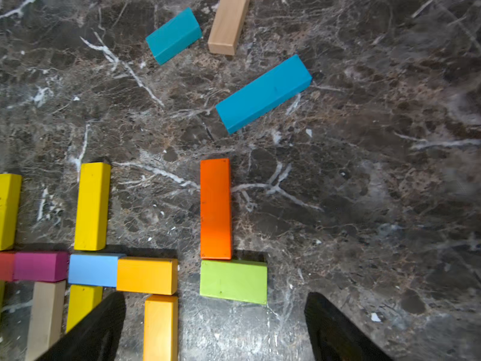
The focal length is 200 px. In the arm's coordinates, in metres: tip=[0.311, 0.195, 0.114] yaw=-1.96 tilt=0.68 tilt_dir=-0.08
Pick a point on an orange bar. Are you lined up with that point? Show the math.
Orange bar: pixel (215, 208)
Where the gripper would land if lowered vertically: (238, 265)
Gap right in the picture ≈ -0.021 m
Gap up in the picture ≈ 0.046 m
Picture right, in the arm's axes = (cos(yaw), sin(yaw)) = (cos(-1.96), sin(-1.96)) = (-0.379, -0.925)
Picture up, in the arm's axes = (-sin(yaw), cos(yaw)) = (0.925, -0.379)
Move = gap right · picture right + gap up · picture up = -0.021 · (-0.379, -0.925) + 0.046 · (0.925, -0.379) = (0.051, 0.002) m
Target = tip + move = (0.311, 0.195) + (0.051, 0.002) = (0.362, 0.197) m
Length of the move = √(0.051² + 0.002²) = 0.051 m
Lined up (within 0.02 m)? 0.051 ≥ 0.02, so no
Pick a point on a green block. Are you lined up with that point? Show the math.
Green block: pixel (234, 281)
Where the gripper would land if lowered vertically: (238, 265)
Gap right in the picture ≈ -0.004 m
Gap up in the picture ≈ -0.014 m
Picture right, in the arm's axes = (cos(yaw), sin(yaw)) = (cos(-1.96), sin(-1.96)) = (-0.379, -0.925)
Picture up, in the arm's axes = (-sin(yaw), cos(yaw)) = (0.925, -0.379)
Move = gap right · picture right + gap up · picture up = -0.004 · (-0.379, -0.925) + (-0.014) · (0.925, -0.379) = (-0.011, 0.009) m
Target = tip + move = (0.311, 0.195) + (-0.011, 0.009) = (0.300, 0.204) m
Length of the move = √((-0.011)² + 0.009²) = 0.014 m
Lined up (within 0.02 m)? 0.014 < 0.02, so yes
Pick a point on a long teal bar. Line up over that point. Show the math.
Long teal bar: pixel (263, 94)
Where the gripper would land if lowered vertically: (238, 265)
Gap right in the picture ≈ 0.027 m
Gap up in the picture ≈ 0.150 m
Picture right, in the arm's axes = (cos(yaw), sin(yaw)) = (cos(-1.96), sin(-1.96)) = (-0.379, -0.925)
Picture up, in the arm's axes = (-sin(yaw), cos(yaw)) = (0.925, -0.379)
Move = gap right · picture right + gap up · picture up = 0.027 · (-0.379, -0.925) + 0.150 · (0.925, -0.379) = (0.129, -0.082) m
Target = tip + move = (0.311, 0.195) + (0.129, -0.082) = (0.440, 0.113) m
Length of the move = √(0.129² + (-0.082)²) = 0.153 m
Lined up before moving (within 0.02 m)? 0.153 ≥ 0.02, so no
